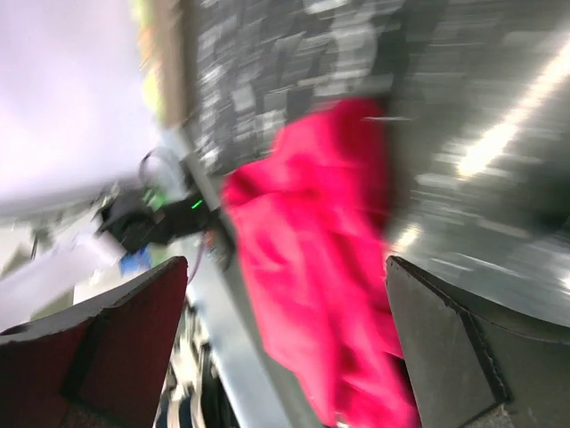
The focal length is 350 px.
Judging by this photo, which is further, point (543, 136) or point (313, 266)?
point (313, 266)

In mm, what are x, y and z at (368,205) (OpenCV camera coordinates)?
(47, -7, 205)

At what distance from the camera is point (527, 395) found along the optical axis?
0.203 ft

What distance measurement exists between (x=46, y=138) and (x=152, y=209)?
360 mm

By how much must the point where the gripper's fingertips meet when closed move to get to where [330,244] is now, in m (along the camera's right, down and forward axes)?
(0.030, -0.001, 0.087)

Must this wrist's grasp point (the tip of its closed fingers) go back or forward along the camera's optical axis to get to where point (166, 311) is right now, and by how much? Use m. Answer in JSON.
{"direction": "back", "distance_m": 0.027}

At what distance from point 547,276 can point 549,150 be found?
52 millimetres

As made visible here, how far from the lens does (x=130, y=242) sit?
495 millimetres

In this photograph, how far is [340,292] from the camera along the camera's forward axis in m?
0.245

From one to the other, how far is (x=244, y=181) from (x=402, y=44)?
0.222m

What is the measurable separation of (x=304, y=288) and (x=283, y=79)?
169 mm

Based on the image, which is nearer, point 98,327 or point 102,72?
point 98,327

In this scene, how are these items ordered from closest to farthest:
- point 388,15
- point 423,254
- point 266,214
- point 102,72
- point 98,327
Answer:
1. point 98,327
2. point 388,15
3. point 423,254
4. point 266,214
5. point 102,72

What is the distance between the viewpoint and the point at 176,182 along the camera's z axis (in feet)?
2.370

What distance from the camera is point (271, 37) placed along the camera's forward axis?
27.6cm

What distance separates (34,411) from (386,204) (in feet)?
0.614

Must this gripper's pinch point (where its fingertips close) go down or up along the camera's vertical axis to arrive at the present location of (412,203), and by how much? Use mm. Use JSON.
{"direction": "up", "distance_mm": 27}

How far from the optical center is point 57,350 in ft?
0.217

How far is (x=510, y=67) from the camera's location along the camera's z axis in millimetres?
135

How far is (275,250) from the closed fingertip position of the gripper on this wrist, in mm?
171

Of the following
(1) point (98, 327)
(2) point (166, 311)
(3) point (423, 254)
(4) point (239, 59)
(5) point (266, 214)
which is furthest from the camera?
(4) point (239, 59)

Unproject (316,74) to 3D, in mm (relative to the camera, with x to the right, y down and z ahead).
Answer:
(19, -99, 240)

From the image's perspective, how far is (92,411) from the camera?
0.256 ft

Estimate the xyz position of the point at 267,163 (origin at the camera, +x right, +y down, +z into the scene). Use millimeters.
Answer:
(-19, -50, 323)

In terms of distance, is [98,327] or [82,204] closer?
[98,327]

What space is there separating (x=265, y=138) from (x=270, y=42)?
0.275 feet

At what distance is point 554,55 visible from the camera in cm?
12.2
